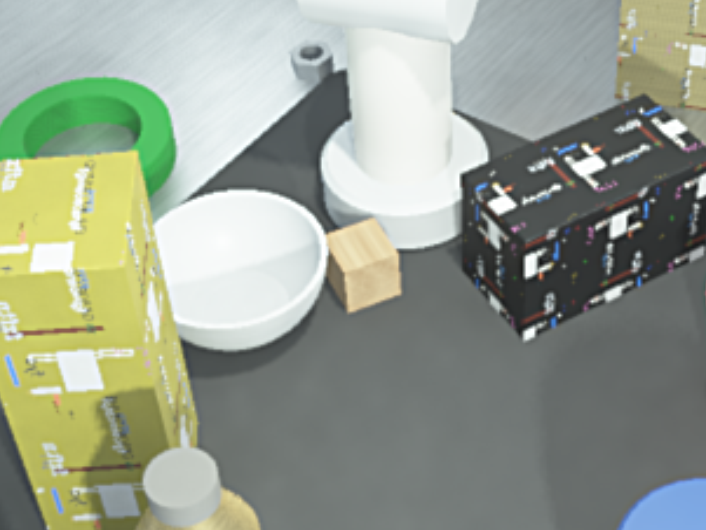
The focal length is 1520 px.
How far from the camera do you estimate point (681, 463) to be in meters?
0.77

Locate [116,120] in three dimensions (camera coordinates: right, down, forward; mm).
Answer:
(-155, -95, 991)

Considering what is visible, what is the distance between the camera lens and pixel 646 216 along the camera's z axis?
821mm

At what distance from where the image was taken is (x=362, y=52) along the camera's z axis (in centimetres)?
82.0

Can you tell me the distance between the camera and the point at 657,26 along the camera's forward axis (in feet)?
3.04

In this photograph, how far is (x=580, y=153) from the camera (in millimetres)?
826

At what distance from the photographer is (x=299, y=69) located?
1.01 metres

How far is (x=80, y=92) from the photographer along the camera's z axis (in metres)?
0.98

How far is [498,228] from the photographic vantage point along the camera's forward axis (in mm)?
806

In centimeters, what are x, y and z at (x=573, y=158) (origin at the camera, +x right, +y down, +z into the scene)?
(11.9, -5.8, 82.4)

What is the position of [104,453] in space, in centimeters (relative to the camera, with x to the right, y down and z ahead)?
(-11.7, 8.9, 71.1)

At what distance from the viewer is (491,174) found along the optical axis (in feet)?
2.69
